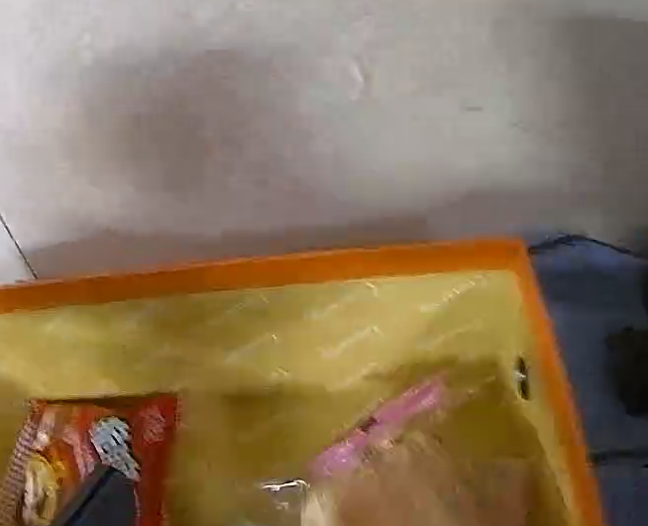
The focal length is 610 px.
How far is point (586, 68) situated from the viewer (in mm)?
262

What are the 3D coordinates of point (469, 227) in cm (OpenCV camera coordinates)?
(8.1, -2.0, 33.4)

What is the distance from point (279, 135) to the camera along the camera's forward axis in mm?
300

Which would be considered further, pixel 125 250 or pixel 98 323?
pixel 125 250

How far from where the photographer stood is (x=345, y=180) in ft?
1.042

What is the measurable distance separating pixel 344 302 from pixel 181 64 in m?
0.135

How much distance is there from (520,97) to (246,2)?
0.446 ft

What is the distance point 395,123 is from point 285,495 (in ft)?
0.607

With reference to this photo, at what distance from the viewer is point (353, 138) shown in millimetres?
300

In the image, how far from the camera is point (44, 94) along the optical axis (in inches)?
11.22

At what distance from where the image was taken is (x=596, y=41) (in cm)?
25.1

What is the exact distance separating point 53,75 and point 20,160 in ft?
0.204

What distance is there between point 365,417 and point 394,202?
4.60 inches

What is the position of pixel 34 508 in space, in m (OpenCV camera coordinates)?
(-0.147, 0.118, 0.262)

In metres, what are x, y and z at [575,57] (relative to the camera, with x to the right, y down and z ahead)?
(0.116, -0.098, 0.258)

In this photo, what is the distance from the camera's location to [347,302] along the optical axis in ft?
0.864

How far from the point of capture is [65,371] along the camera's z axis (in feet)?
0.990

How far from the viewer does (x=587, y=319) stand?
0.311 meters

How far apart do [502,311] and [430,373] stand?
1.98 inches

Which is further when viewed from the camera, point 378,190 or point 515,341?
point 378,190
